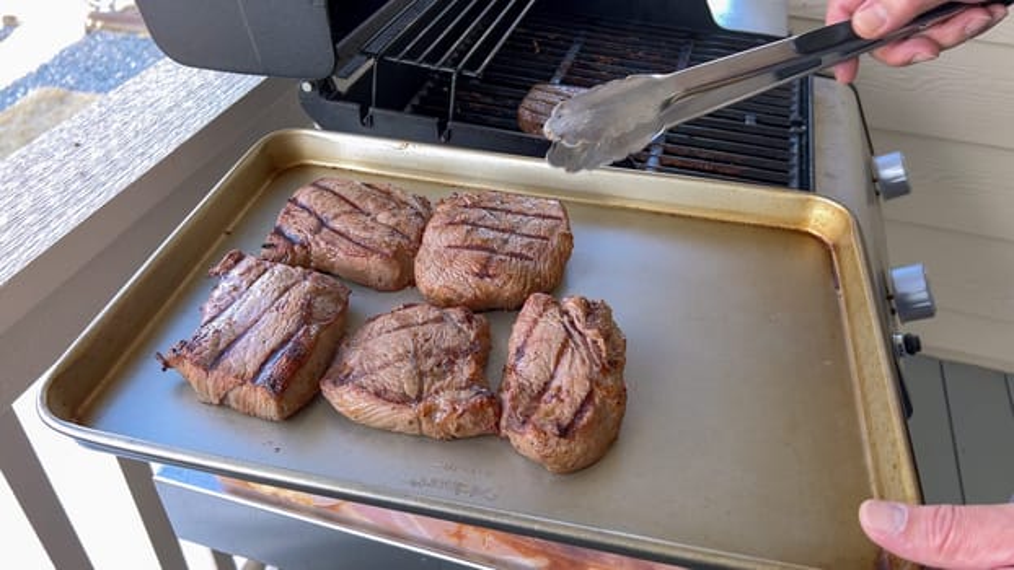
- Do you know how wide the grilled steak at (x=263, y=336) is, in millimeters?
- 94 mm
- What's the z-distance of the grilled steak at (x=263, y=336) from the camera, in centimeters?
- 62.5 cm
